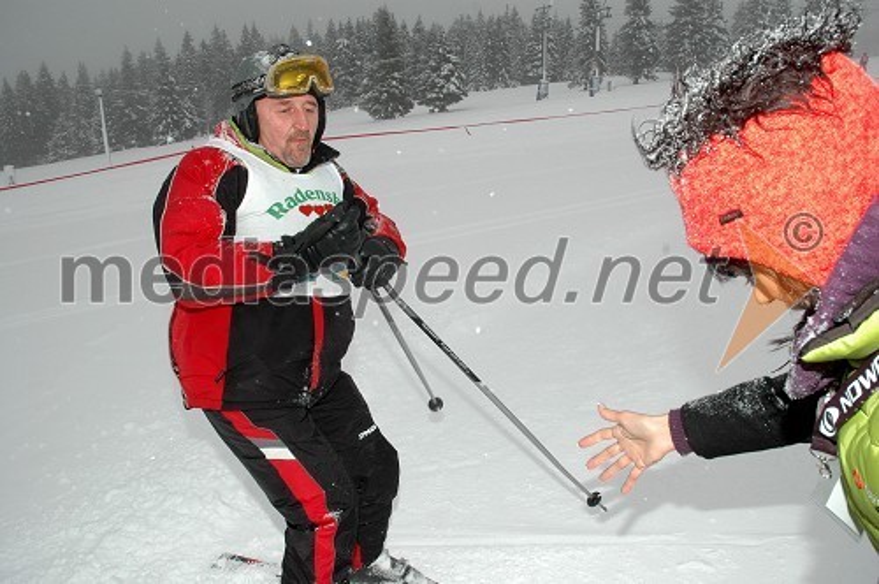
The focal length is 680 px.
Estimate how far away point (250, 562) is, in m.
3.322
